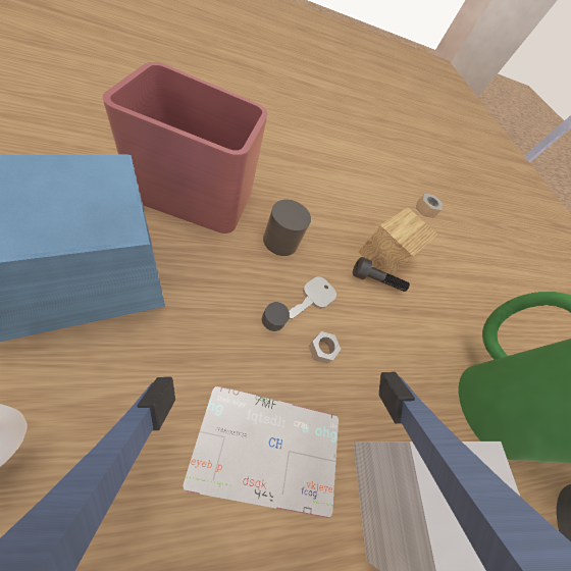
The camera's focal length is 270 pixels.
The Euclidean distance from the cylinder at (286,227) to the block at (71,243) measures 5 in.
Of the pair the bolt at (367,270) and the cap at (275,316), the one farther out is the bolt.
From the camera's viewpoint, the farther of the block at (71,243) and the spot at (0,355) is the spot at (0,355).
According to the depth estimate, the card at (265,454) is 6 in from the camera.
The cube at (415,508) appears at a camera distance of 5 in.
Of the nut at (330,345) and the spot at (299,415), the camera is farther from the nut at (330,345).
